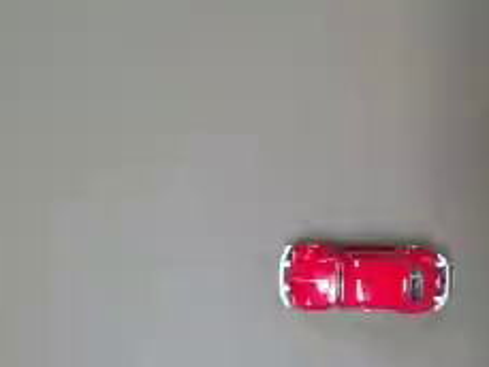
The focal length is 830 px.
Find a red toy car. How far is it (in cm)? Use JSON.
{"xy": [325, 276], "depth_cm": 56.1}
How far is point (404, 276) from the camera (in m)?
0.56
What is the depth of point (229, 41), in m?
0.57
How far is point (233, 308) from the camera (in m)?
0.59
